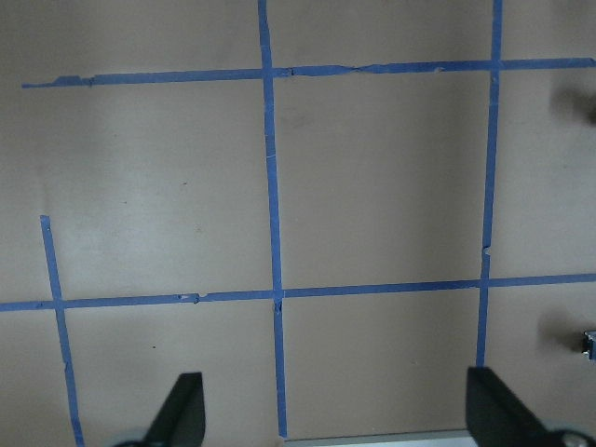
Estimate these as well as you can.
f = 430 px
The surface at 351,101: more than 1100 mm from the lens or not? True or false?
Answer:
False
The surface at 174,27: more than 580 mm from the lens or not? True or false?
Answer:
False
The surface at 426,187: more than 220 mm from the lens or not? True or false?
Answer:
True
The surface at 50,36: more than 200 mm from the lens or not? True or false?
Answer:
True
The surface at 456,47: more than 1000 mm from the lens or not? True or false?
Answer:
False
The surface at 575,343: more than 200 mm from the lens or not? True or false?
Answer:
True
